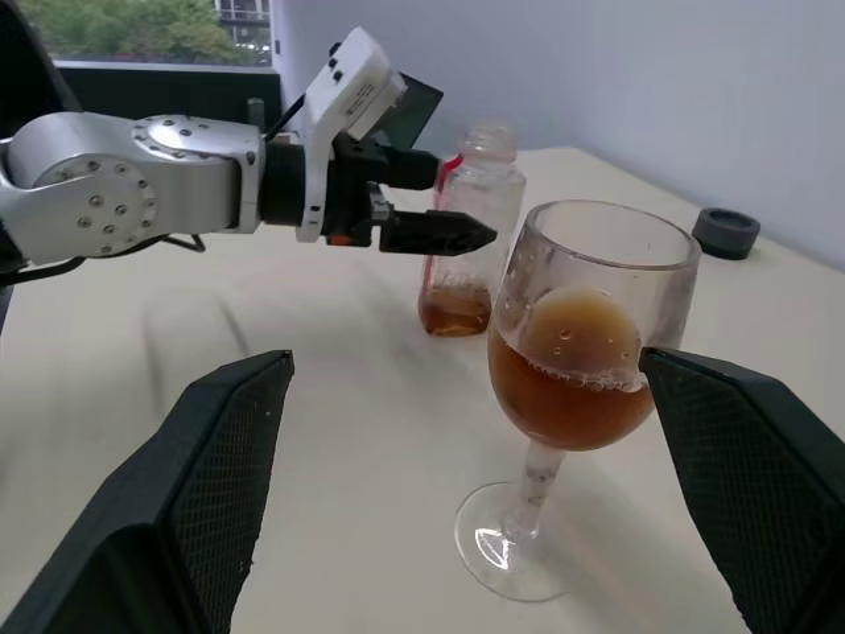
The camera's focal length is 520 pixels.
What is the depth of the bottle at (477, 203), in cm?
36.6
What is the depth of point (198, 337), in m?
0.363
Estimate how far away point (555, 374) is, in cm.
18.1
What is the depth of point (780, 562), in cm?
6.5
